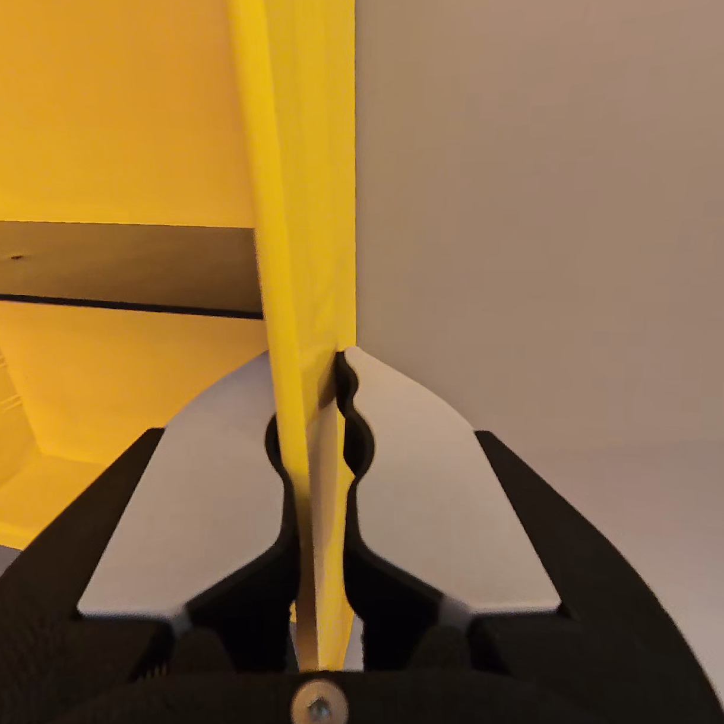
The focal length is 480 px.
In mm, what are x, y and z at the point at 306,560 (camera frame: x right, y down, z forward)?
(-13, 45, 107)

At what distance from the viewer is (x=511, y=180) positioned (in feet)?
0.493

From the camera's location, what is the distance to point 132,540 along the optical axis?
7.0 centimetres

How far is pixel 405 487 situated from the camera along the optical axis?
0.083 metres

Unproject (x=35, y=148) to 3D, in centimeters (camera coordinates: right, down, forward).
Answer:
(-12.0, -7.7, 16.8)

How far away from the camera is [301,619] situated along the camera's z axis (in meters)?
0.115

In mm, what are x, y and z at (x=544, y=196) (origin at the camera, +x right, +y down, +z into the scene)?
(54, -49, 150)

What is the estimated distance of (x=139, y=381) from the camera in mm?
206

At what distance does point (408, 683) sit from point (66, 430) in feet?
0.796

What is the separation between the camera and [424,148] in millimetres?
151

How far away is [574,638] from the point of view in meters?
0.062

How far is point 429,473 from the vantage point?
0.086 m

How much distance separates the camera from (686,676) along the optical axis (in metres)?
0.059
